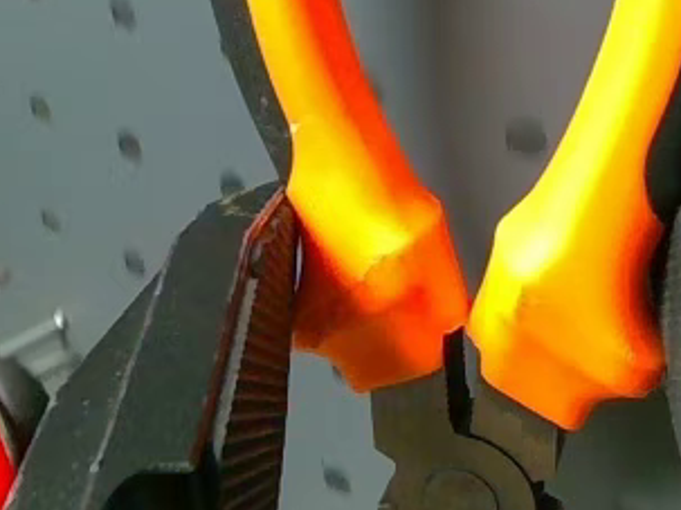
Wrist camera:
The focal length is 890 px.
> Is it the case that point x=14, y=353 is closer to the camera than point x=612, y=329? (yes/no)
no
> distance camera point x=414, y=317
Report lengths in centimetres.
9.3
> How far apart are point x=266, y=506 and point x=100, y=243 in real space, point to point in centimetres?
10.2
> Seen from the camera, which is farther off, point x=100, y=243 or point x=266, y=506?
point x=100, y=243
